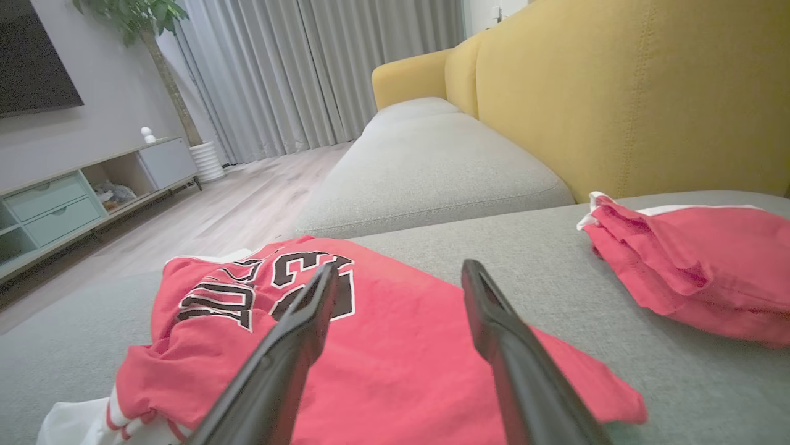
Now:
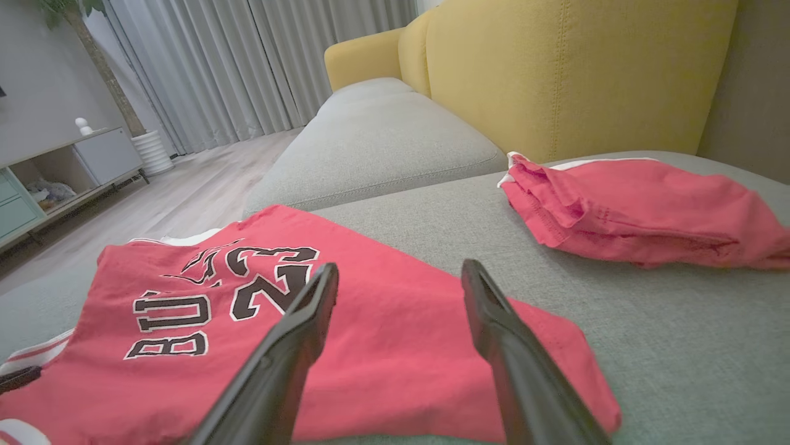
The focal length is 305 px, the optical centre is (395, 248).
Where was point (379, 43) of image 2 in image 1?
[425, 64]
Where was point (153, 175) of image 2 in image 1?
[206, 183]
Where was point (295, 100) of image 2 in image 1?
[340, 116]
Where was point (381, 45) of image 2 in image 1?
[428, 66]
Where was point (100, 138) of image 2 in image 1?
[162, 146]
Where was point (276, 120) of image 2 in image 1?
[322, 135]
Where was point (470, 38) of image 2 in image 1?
[529, 62]
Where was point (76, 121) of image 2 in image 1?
[142, 130]
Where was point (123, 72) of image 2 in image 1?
[186, 87]
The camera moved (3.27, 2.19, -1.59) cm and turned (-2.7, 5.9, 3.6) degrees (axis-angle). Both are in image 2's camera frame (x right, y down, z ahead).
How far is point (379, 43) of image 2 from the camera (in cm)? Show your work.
In image 1: (425, 64)
Lens distortion: small
Without the rotation = (425, 64) rotated by (2.7, -5.9, -3.6) degrees = (382, 44)
Parallax in x = 382 - 379 = 3 px, too small to triangulate
Depth by eye ≈ 235.7 cm
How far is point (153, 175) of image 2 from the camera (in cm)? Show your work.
In image 1: (206, 183)
Lens distortion: small
Without the rotation = (206, 183) rotated by (2.7, -5.9, -3.6) degrees = (152, 176)
Parallax in x = 152 - 153 = -1 px, too small to triangulate
Depth by eye ≈ 279.1 cm
